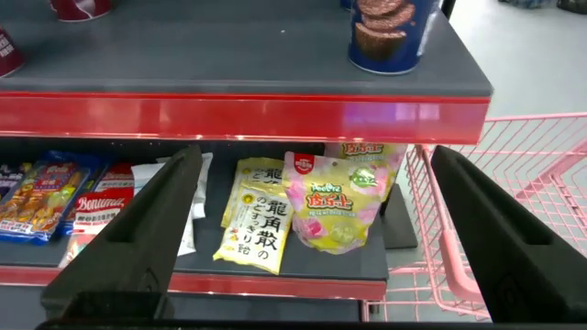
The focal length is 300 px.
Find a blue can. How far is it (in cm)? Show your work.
Pixel: (392, 22)
Edges: (352, 37), (426, 37)
Size in pixels = 426 - 352 = 74 px
True size ~ 6.0 cm
Depth = focal length * true size / size in pixels = 300 * 6.0 / 74 = 24.3 cm
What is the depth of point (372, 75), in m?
0.256
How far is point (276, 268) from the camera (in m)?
0.559
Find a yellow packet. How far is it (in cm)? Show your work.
Pixel: (255, 233)
Edges: (246, 264), (263, 190)
Size in pixels = sqrt((263 - 246)**2 + (264 - 190)**2) = 76 px
True size ~ 16.4 cm
Depth = focal length * true size / size in pixels = 300 * 16.4 / 76 = 64.7 cm
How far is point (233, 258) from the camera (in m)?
0.563
